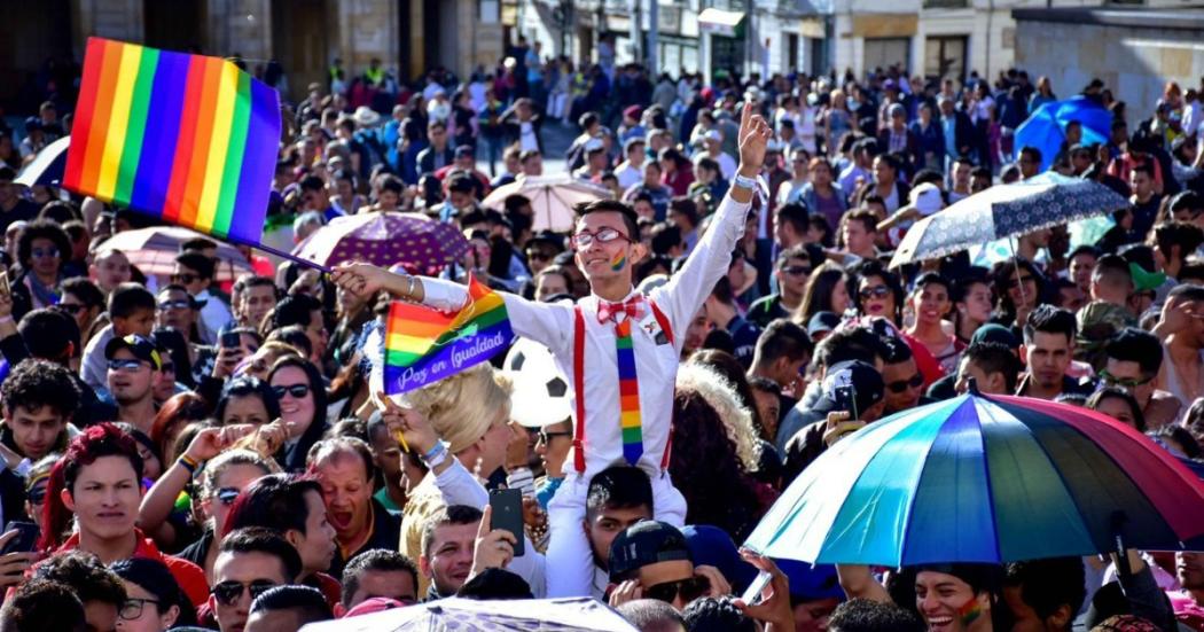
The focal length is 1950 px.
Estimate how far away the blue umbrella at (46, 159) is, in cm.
858.2
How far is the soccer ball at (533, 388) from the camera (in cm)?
722.3
